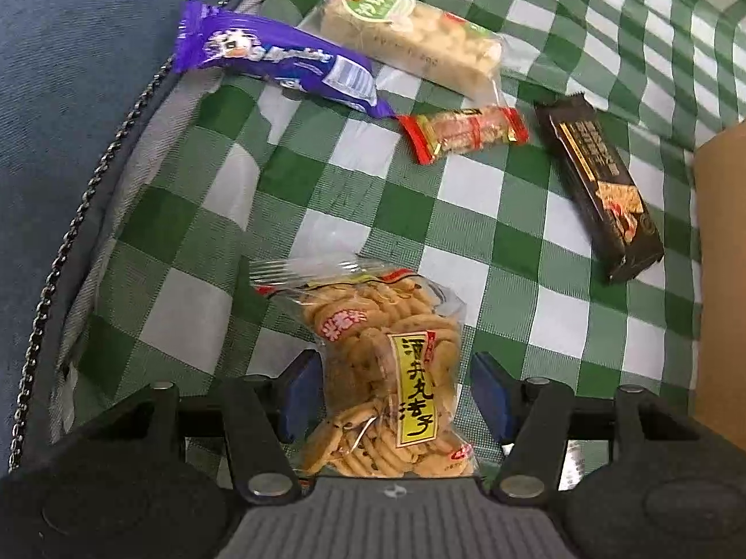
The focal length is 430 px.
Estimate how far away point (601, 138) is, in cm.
23.6
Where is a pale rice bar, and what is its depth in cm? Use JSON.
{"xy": [410, 37], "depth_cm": 21.5}
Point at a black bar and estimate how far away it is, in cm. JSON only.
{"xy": [600, 186], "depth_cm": 22.0}
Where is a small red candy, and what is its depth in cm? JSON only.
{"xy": [462, 132], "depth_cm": 21.7}
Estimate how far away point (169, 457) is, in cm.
6.2
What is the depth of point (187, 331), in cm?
14.6
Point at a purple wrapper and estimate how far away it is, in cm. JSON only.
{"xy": [277, 57], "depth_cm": 17.1}
